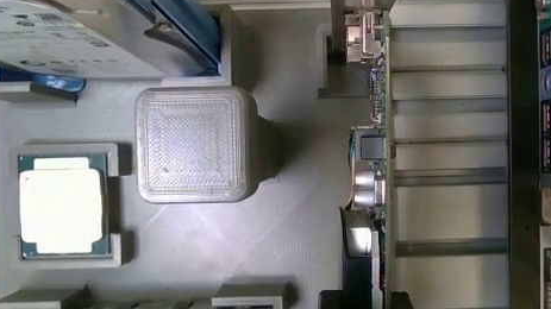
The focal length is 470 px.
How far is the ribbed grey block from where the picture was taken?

11.5 centimetres

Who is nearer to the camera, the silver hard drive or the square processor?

the silver hard drive

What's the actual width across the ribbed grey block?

3.0 centimetres

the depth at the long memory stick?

24.5 centimetres

